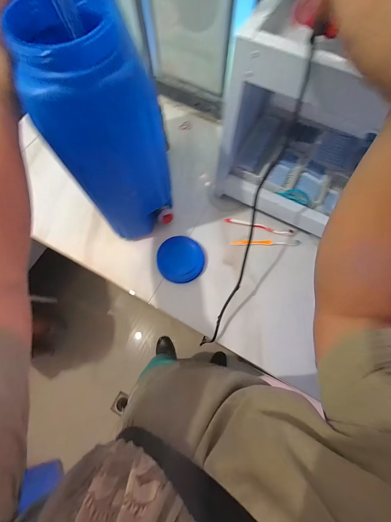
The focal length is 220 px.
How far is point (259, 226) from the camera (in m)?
0.60
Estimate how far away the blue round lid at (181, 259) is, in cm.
57.1
